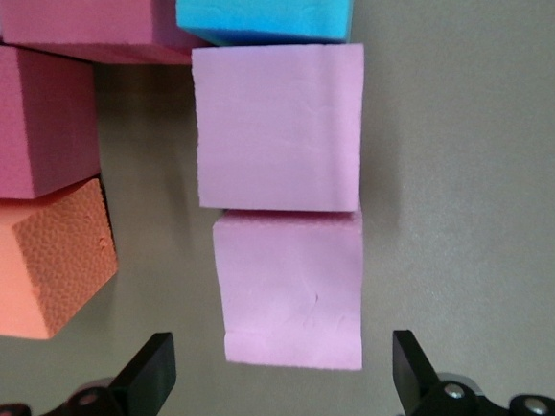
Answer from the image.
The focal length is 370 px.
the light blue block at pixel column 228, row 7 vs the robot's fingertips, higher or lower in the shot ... higher
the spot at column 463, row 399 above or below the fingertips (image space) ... below
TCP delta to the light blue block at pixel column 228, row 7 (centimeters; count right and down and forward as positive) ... -1.7, -13.0, -2.1
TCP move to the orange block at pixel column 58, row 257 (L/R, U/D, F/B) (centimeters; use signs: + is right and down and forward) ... -10.8, -3.1, +1.6
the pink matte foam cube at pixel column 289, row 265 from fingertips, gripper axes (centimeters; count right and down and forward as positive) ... +0.3, -3.5, -1.1
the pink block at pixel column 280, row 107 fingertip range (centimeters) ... 9.8
